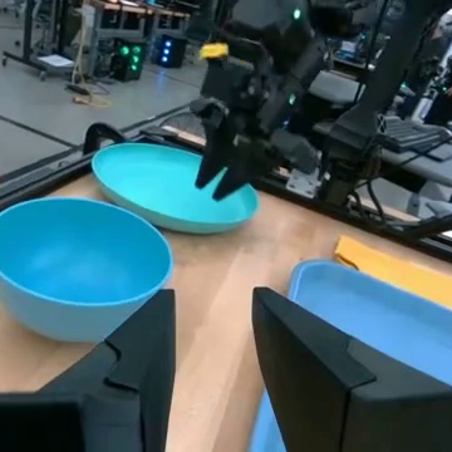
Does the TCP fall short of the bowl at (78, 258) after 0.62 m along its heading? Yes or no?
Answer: No.
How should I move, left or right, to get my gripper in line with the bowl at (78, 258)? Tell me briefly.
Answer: Pretty sure it's left.
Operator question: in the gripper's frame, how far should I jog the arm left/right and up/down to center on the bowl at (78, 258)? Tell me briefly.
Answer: You'd move 0.103 m to the left and 0.104 m down.
